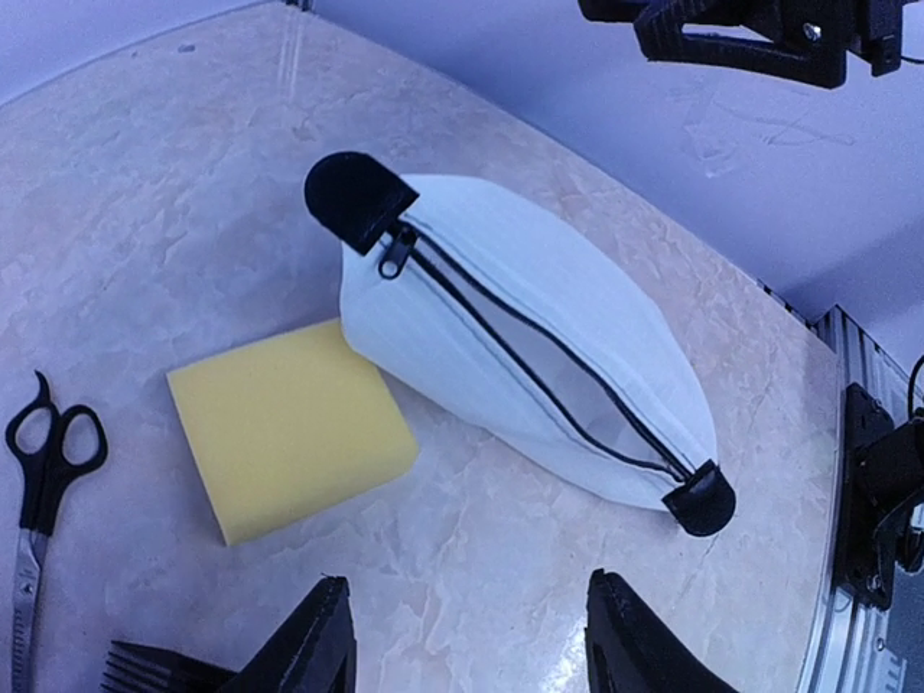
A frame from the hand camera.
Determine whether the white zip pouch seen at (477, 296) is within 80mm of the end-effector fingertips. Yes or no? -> No
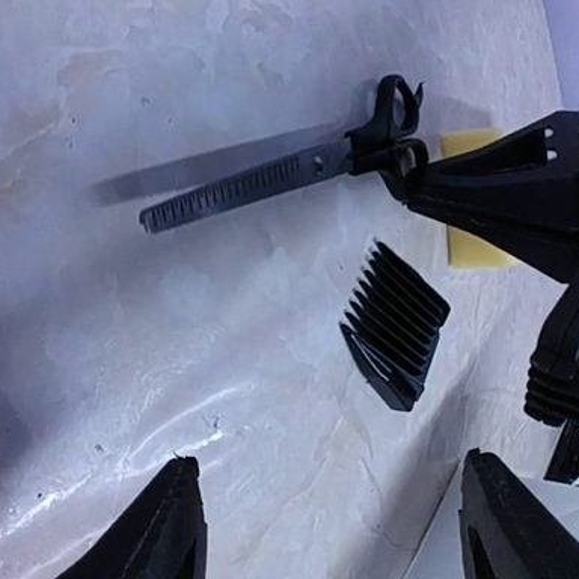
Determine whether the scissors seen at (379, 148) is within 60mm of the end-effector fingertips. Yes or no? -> No
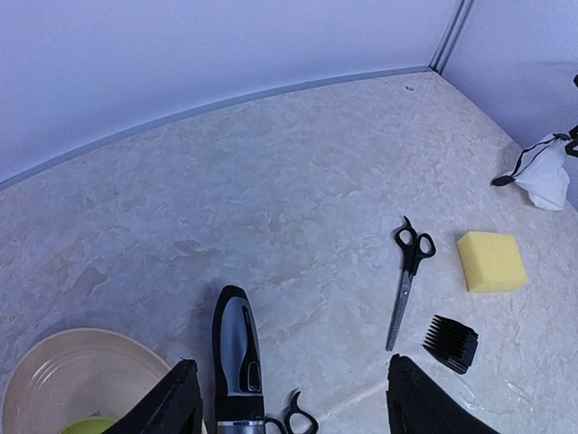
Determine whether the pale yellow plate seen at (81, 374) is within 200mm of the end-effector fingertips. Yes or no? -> No
